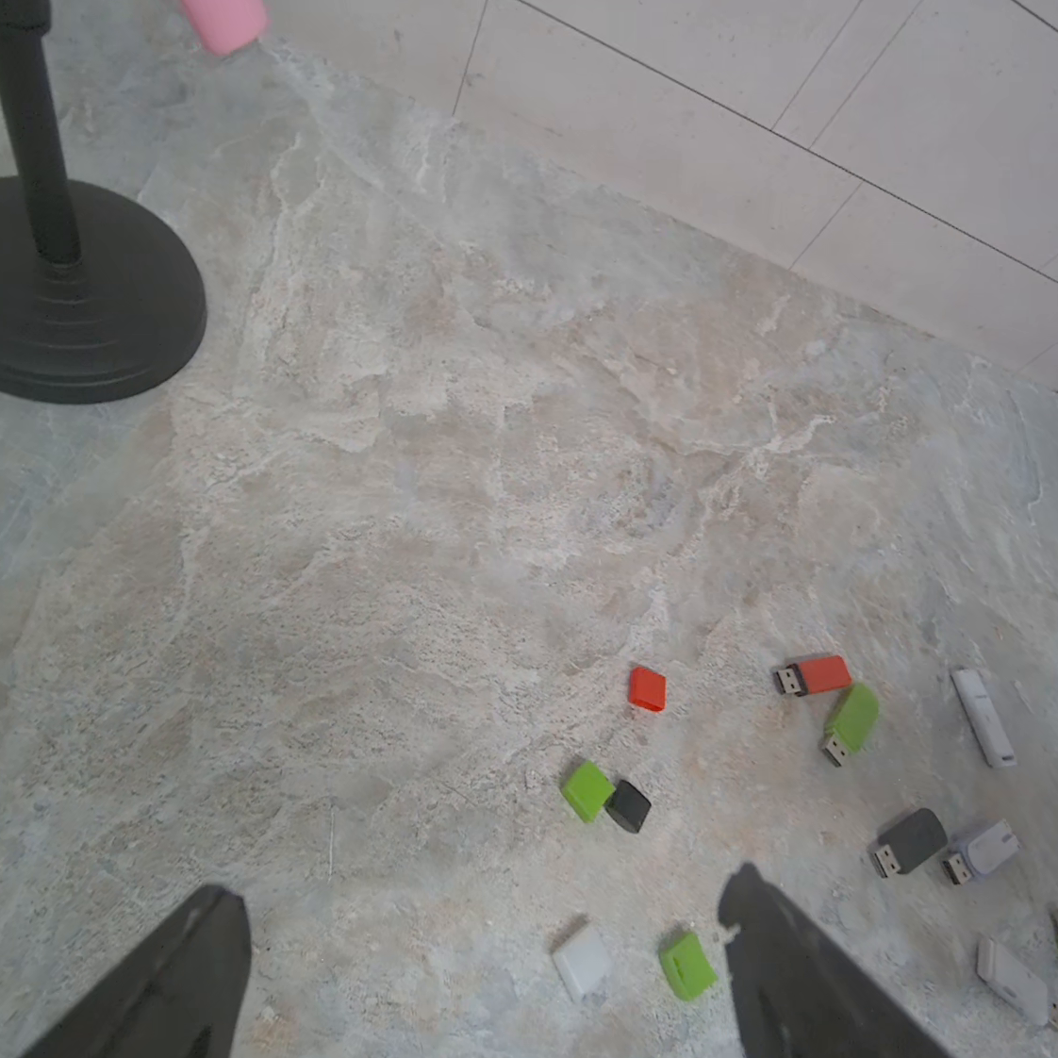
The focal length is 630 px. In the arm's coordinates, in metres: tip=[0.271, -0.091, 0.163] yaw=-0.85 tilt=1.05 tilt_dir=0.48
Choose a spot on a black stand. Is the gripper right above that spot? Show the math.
Black stand: pixel (52, 290)
Where the gripper would land: (326, 925)
Offset right in the picture ≈ -0.142 m
Offset up in the picture ≈ 0.214 m
Picture right, in the arm's axes = (cos(yaw), sin(yaw)) = (cos(-0.85), sin(-0.85)) = (0.660, -0.751)
Picture up, in the arm's axes = (-sin(yaw), cos(yaw)) = (0.751, 0.660)
Move = offset right × picture right + offset up × picture up = -0.142 × (0.660, -0.751) + 0.214 × (0.751, 0.660) = (0.067, 0.248) m
Target = tip + move = (0.271, -0.091) + (0.067, 0.248) = (0.338, 0.157) m
Distance to move = √(0.067² + 0.248²) = 0.257 m
Lined up (within 0.02 m)? 0.257 ≥ 0.02, so no
